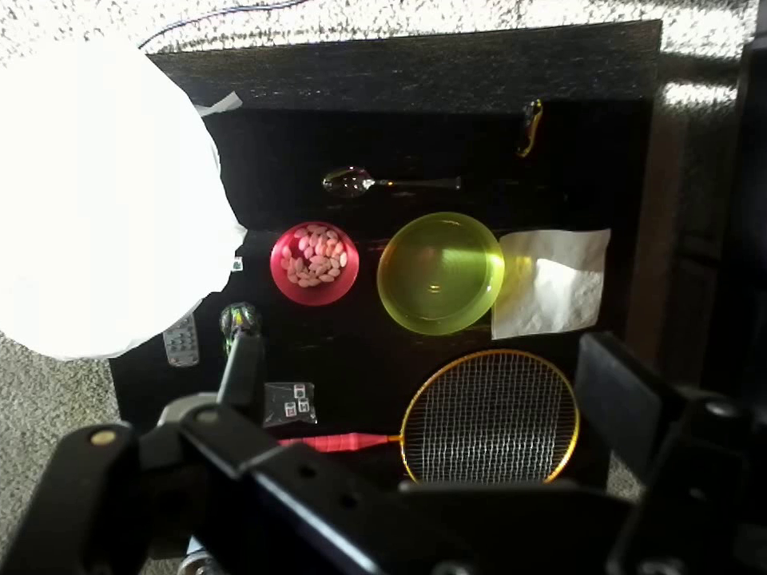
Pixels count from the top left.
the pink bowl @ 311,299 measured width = 5.0 inches.
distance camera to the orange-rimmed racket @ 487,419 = 37.3 inches.
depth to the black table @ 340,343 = 35.1 inches.
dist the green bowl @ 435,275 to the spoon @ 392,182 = 6.0 inches.
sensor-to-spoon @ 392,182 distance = 32.1 inches.
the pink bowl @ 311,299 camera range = 33.2 inches.
